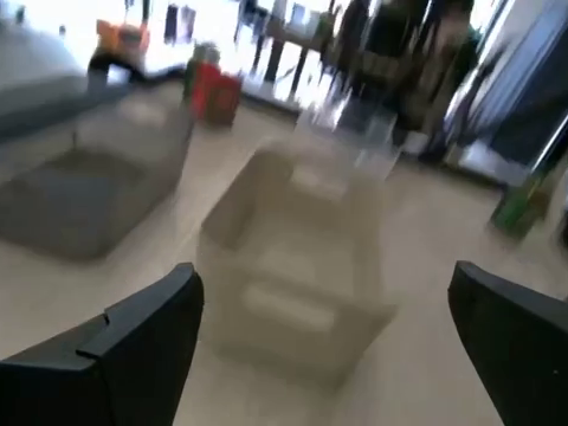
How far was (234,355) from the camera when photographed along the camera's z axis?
0.264m

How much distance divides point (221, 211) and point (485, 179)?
634 millimetres

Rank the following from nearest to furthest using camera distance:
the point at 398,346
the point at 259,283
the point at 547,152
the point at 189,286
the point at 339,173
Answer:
the point at 189,286, the point at 259,283, the point at 398,346, the point at 339,173, the point at 547,152

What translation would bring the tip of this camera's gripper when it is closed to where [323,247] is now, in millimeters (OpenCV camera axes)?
(29, 16, 287)

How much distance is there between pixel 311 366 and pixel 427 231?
0.310m

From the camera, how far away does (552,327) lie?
68mm

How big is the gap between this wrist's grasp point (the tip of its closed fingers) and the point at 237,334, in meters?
0.162

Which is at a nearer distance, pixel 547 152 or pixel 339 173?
pixel 339 173

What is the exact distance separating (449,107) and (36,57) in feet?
12.135

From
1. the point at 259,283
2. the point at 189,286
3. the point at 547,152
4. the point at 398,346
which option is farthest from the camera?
the point at 547,152

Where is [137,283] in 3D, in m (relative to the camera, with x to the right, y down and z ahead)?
(-0.112, 0.054, 0.293)

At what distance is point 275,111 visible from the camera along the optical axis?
749mm

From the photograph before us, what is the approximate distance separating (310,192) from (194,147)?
0.673 ft

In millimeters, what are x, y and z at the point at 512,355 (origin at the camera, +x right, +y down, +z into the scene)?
(48, 30, 78)

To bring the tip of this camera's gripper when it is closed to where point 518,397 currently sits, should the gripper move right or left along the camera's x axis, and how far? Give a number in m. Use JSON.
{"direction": "right", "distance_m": 0.037}

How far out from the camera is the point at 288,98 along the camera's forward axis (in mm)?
808

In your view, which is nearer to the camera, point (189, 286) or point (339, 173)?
point (189, 286)

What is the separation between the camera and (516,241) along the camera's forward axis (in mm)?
557

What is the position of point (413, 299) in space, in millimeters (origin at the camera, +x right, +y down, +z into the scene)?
(126, 85, 370)

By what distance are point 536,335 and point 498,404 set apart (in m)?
0.023

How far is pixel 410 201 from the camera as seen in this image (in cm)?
56.9

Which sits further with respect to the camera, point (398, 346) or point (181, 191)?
point (181, 191)

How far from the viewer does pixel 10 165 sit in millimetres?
244

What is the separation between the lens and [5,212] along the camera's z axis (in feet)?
0.880

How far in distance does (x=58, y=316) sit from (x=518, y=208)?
0.561m

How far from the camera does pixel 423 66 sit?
0.543m

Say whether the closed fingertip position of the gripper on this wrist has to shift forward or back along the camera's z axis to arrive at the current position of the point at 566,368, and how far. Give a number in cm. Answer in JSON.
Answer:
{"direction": "back", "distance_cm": 4.4}
